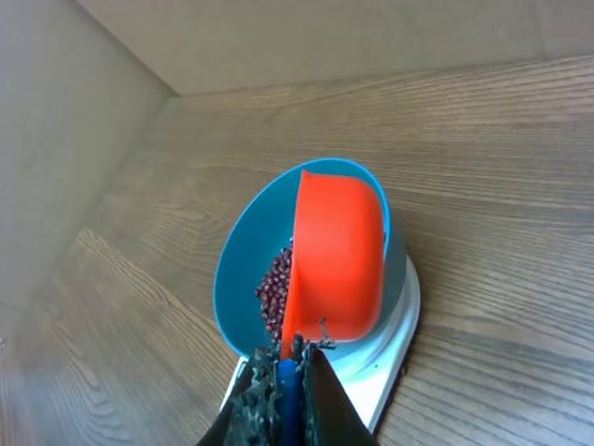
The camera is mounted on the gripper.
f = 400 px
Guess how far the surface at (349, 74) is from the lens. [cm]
55.7 centimeters.

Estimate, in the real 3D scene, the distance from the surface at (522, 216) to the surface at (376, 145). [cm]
18.8 centimeters.

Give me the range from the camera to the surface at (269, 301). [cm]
34.9 centimeters.

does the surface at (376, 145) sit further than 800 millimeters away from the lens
No.

